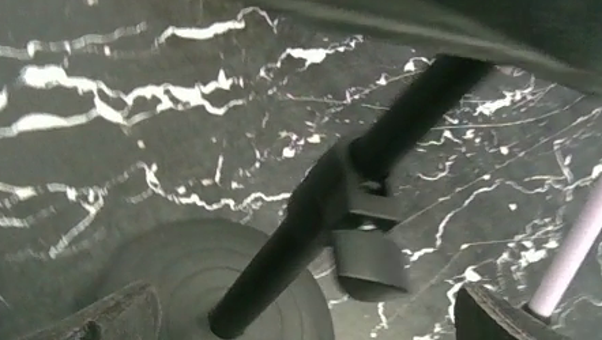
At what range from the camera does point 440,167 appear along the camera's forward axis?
0.386 meters

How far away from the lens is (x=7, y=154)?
0.277m

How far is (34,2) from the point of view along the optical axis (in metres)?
0.331

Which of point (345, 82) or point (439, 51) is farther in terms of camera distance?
point (345, 82)

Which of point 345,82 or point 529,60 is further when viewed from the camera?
point 345,82

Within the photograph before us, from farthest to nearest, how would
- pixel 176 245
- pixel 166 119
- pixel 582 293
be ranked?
1. pixel 582 293
2. pixel 166 119
3. pixel 176 245

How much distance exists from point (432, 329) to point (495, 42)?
0.240 metres

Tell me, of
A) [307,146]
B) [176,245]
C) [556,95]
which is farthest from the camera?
[556,95]

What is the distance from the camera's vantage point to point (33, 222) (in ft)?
0.864

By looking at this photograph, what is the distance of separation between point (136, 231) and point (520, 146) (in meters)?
0.289

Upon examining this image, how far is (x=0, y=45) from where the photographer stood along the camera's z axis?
1.010 ft

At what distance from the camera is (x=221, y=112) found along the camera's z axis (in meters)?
0.339

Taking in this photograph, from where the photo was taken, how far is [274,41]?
0.388 meters

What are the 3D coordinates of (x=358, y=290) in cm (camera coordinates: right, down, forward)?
(1.4, 2.9, 13.8)

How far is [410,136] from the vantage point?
13.9cm

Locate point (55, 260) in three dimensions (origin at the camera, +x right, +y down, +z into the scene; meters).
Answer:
(-0.106, 0.039, 0.258)

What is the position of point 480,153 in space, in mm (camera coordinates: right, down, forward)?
(126, -12, 410)

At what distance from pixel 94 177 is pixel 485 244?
23.2cm

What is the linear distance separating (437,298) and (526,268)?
0.078 metres

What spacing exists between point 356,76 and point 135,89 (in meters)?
0.148

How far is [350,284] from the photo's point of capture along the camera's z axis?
136mm

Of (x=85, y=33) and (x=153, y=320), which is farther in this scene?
(x=85, y=33)

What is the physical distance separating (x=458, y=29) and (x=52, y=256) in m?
0.216
